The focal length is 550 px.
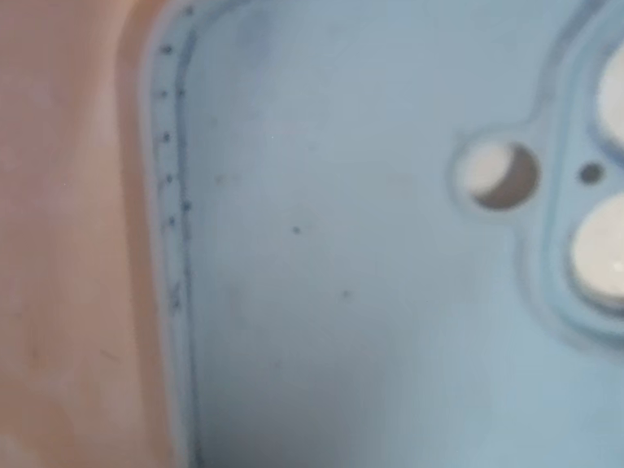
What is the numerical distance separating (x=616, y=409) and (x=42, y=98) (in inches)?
3.50

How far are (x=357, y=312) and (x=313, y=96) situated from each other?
2.9cm

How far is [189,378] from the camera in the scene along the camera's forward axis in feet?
0.28

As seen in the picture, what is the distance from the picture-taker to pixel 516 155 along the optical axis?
7.3 centimetres

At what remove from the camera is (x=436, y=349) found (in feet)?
0.27

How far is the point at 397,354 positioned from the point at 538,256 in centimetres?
2.2

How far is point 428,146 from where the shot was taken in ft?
0.24

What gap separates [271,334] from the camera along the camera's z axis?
0.274ft

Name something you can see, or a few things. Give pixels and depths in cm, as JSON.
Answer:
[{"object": "light blue case", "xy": [452, 389], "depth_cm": 8.4}]

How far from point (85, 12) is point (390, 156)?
4.5 cm

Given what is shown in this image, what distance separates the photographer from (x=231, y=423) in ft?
0.29

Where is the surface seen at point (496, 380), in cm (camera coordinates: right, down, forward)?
(2.4, 1.9, 8.3)

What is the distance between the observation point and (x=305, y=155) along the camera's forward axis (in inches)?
2.93

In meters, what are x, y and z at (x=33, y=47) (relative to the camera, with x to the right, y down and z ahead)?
(-0.040, -0.025, 0.074)

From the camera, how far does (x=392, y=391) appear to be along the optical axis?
85mm
